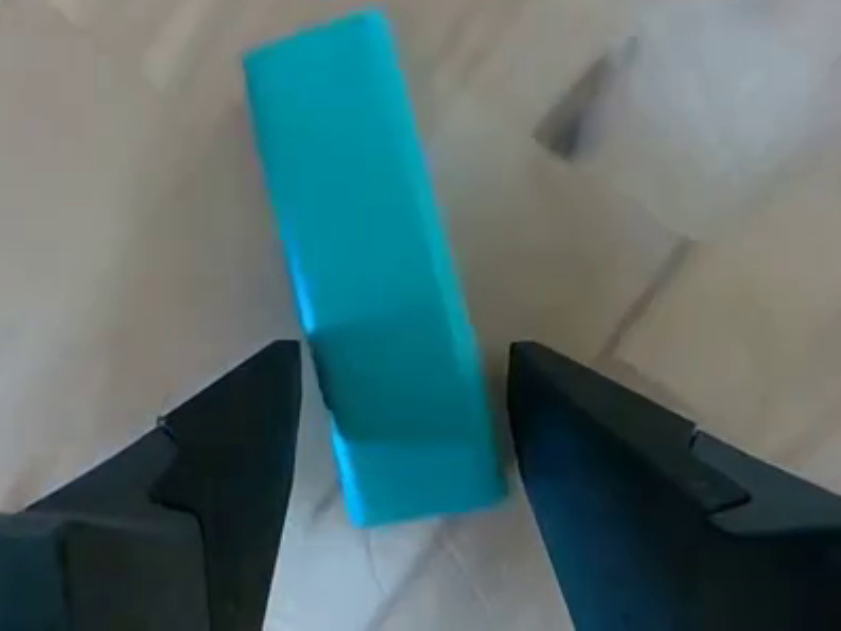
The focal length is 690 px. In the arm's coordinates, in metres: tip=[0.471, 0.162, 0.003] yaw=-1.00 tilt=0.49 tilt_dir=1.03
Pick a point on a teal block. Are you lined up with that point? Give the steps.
Teal block: at (364, 249)
Spot straight below the gripper: (399, 375)
Error right in the image: about -0.002 m
Error up in the image: about 0.019 m
Image right, in the arm's axes = (cos(yaw), sin(yaw)) = (cos(-1.00), sin(-1.00)) = (0.540, -0.841)
Image up, in the arm's axes = (-sin(yaw), cos(yaw)) = (0.841, 0.540)
Move = error right * image right + error up * image up = -0.002 * (0.540, -0.841) + 0.019 * (0.841, 0.540) = (0.015, 0.012) m
New position = tip + move = (0.471, 0.162) + (0.015, 0.012) = (0.486, 0.174) m
Distance to move = sqrt(0.015^2 + 0.012^2) = 0.019 m
Lined up (within 0.02 m)? 0.019 < 0.02, so yes
